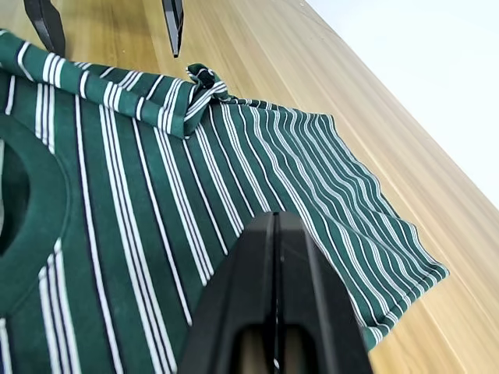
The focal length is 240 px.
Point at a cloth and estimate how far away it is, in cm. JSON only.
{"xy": [151, 167], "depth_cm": 18.2}
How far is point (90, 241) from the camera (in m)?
0.136
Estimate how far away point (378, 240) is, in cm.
28.9
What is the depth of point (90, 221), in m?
0.141
